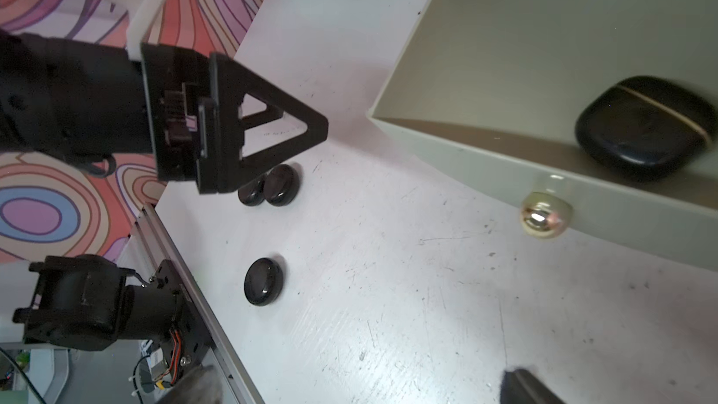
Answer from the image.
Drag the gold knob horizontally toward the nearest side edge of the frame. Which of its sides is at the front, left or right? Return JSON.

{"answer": "right"}

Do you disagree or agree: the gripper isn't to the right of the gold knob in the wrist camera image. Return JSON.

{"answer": "agree"}

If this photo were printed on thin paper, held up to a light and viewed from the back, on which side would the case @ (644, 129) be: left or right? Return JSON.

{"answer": "left"}

